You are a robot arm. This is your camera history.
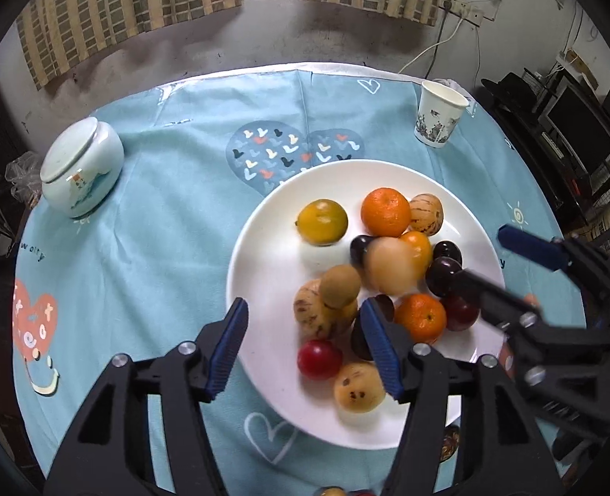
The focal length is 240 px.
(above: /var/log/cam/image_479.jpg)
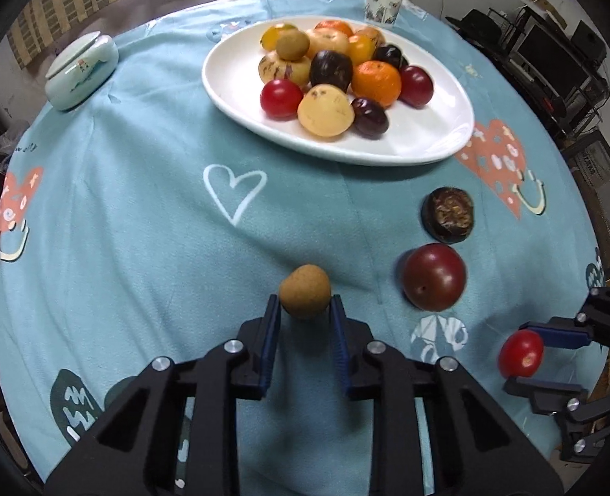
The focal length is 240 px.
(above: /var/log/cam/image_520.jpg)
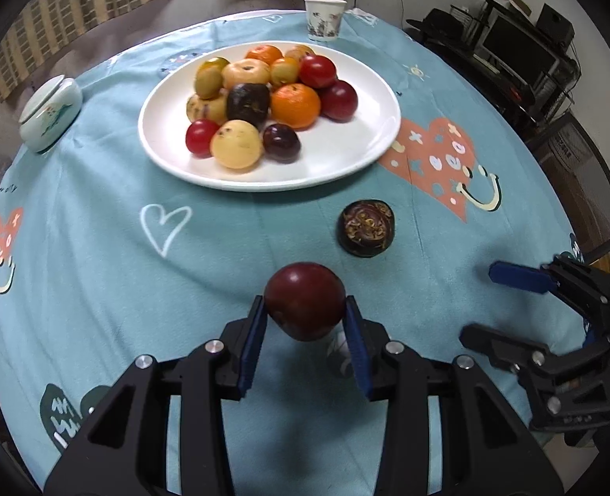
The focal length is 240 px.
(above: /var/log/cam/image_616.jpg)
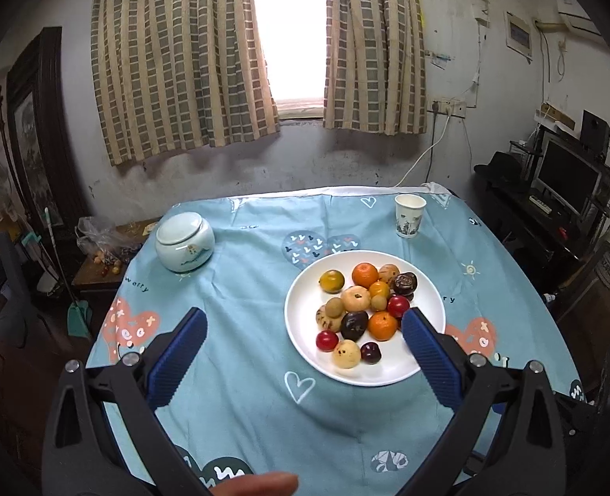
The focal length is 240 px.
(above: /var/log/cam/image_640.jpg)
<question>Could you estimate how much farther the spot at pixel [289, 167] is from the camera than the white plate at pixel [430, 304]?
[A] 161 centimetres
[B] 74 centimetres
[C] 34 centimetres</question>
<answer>B</answer>
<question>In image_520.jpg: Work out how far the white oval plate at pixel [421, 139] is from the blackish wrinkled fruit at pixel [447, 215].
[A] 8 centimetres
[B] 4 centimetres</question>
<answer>A</answer>
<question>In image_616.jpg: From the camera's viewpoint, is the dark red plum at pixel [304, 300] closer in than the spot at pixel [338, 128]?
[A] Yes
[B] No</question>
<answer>A</answer>
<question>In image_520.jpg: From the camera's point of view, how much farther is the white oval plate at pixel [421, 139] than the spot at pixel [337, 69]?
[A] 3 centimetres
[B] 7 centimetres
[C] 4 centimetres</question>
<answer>A</answer>
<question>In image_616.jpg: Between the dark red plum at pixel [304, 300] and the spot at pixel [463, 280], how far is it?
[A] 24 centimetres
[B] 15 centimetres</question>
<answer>B</answer>
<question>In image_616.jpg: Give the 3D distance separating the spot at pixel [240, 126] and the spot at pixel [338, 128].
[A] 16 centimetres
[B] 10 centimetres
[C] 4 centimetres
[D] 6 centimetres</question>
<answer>B</answer>
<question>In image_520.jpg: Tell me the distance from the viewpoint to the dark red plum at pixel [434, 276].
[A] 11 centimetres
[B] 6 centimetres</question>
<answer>A</answer>
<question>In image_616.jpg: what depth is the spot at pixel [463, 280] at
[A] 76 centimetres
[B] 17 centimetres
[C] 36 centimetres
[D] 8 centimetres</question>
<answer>B</answer>
